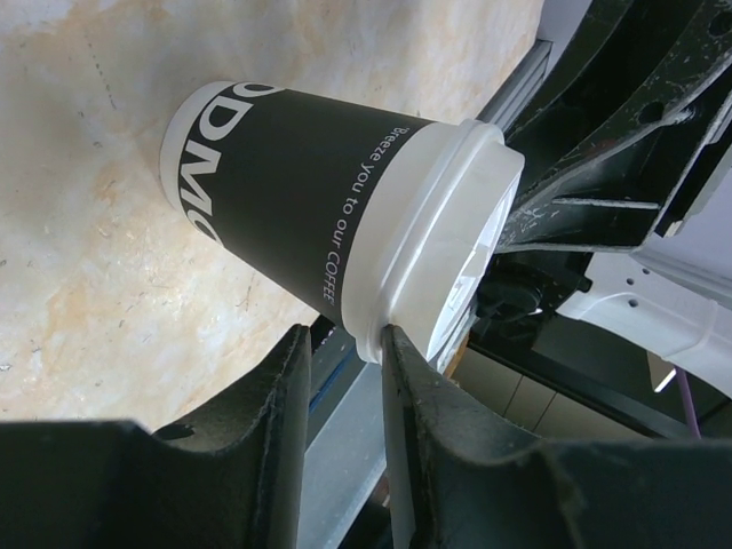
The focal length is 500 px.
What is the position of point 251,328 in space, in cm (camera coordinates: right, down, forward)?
(-7.1, 3.3, 30.0)

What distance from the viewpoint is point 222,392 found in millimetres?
94

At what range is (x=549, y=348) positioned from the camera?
4.260 m

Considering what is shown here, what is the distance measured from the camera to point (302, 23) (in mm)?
223

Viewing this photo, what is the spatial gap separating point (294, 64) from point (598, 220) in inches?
6.14

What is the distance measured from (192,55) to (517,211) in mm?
139

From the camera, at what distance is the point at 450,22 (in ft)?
1.184

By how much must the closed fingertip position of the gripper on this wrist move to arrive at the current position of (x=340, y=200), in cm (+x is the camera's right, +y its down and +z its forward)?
(-0.1, -4.2, 0.0)

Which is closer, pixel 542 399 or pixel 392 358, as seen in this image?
pixel 392 358

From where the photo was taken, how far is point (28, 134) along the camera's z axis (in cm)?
14.0

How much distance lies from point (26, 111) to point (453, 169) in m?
0.125

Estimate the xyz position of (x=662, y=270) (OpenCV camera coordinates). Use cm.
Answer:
(43.4, -0.6, 74.0)

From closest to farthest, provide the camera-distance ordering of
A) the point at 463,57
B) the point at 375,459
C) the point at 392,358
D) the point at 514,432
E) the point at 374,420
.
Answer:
the point at 514,432
the point at 392,358
the point at 463,57
the point at 374,420
the point at 375,459

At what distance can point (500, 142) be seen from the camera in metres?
0.163

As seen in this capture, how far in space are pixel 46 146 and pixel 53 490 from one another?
0.492 ft

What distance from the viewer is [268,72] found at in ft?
0.714

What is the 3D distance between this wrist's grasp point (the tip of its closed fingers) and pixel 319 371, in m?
0.283

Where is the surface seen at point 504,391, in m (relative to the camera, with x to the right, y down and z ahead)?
(1.166, 0.988, 4.216)

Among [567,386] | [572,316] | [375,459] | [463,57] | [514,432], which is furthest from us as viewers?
[567,386]

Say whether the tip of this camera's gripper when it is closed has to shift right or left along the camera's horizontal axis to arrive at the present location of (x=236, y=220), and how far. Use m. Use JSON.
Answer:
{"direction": "left", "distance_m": 0.039}

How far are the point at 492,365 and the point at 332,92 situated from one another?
4244 millimetres

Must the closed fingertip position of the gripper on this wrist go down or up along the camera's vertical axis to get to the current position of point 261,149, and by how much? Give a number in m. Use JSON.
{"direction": "up", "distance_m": 0.062}

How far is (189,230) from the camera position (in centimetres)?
21.7

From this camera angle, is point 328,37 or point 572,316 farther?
point 572,316

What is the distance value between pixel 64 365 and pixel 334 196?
0.129m

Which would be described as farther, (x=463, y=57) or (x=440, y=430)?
(x=463, y=57)

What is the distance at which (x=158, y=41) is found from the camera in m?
0.164
